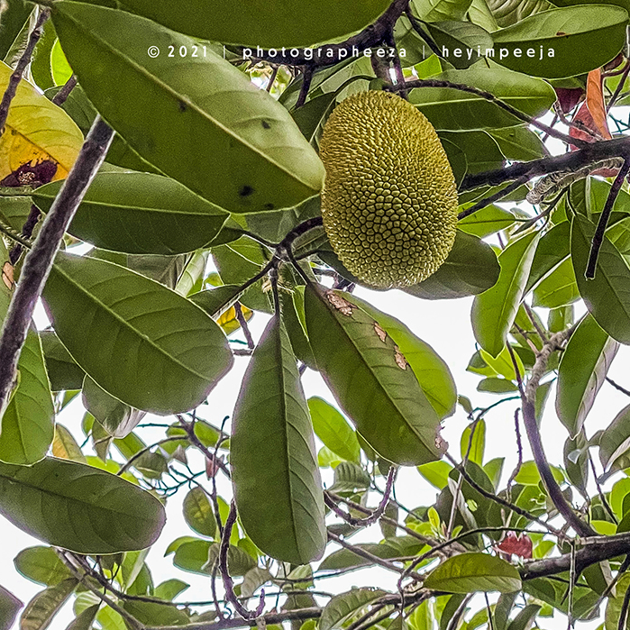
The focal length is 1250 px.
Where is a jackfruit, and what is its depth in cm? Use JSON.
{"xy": [386, 189], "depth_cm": 75.1}
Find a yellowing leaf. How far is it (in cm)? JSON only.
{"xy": [23, 115], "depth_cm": 71.5}
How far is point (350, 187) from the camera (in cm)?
75.7
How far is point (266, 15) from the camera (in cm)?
53.1
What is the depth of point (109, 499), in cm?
75.7
